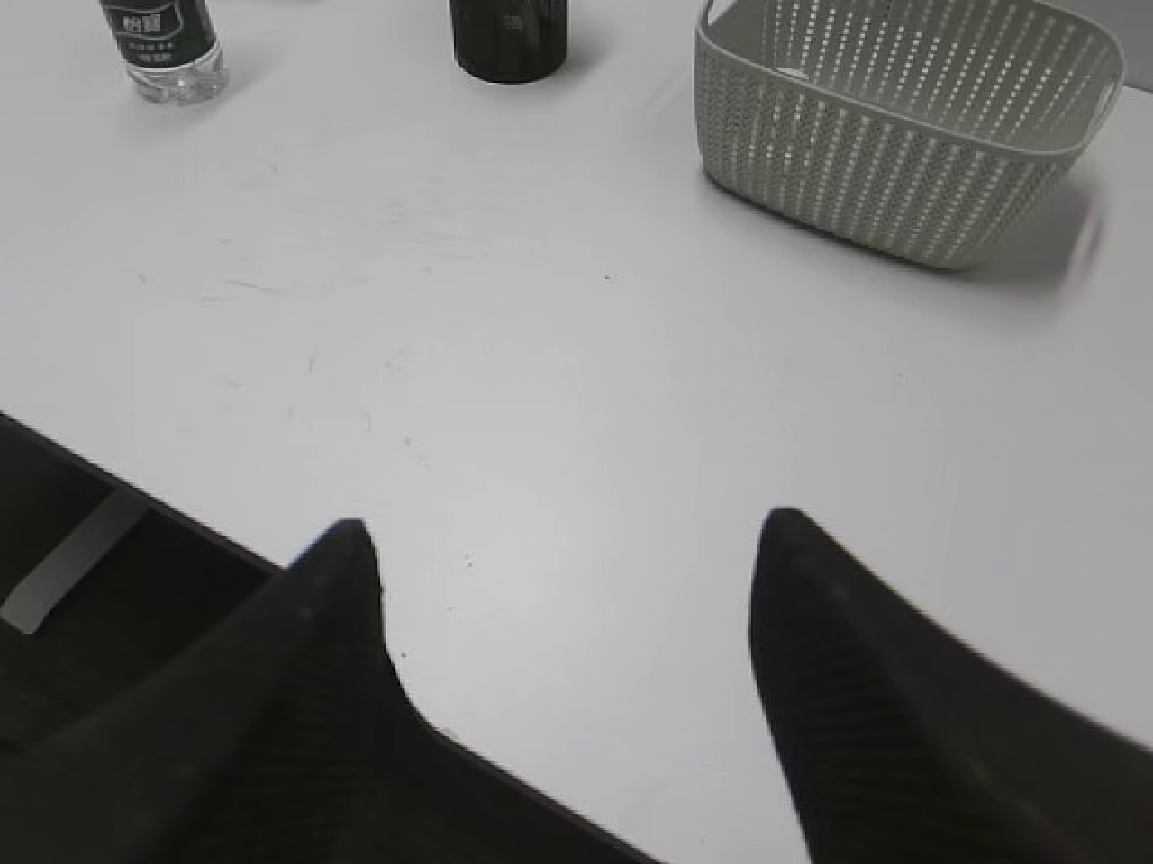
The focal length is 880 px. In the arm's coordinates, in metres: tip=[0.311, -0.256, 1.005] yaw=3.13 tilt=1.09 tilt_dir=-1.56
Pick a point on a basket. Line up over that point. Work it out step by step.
Basket: pixel (901, 144)
Going straight down, the gripper lands: below the picture
Offset right in the picture ≈ 0.160 m
Offset up in the picture ≈ 0.301 m
Picture right, in the arm's axes = (cos(yaw), sin(yaw)) = (cos(3.13), sin(3.13)) = (-1.000, 0.012)
Picture up, in the arm's axes = (-sin(yaw), cos(yaw)) = (-0.012, -1.000)
Move = offset right * picture right + offset up * picture up = 0.160 * (-1.000, 0.012) + 0.301 * (-0.012, -1.000) = (-0.164, -0.299) m
New position = tip + move = (0.311, -0.256) + (-0.164, -0.299) = (0.147, -0.555) m
Length of the move = sqrt((-0.164)^2 + (-0.299)^2) = 0.341 m
Already lined up (within 0.02 m)? 0.341 >= 0.02, so no
